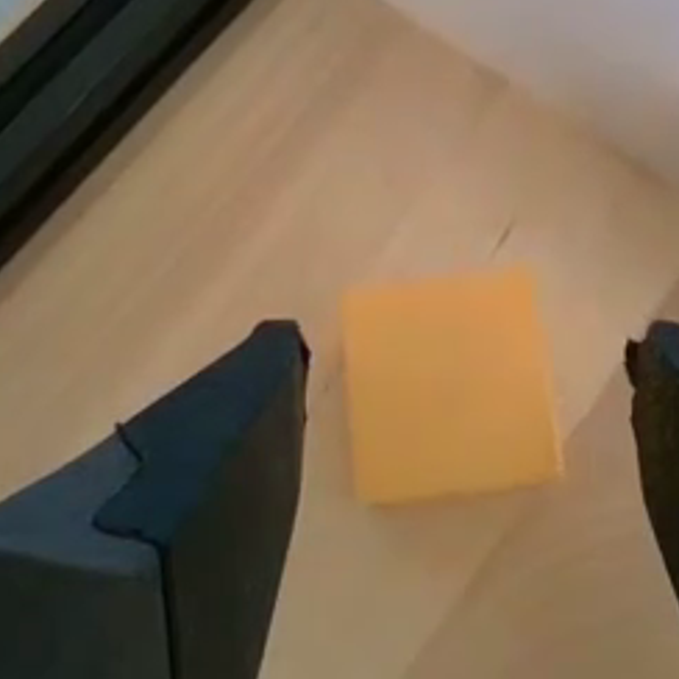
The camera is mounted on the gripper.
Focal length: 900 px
Give your best guess for how wide the small orange wooden block located at 446,343 is. Measure in inches. Return JSON. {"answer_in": 1.2}
How far away from the viewer does the small orange wooden block located at 446,343 sit, in inches? Return JSON. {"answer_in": 5.5}
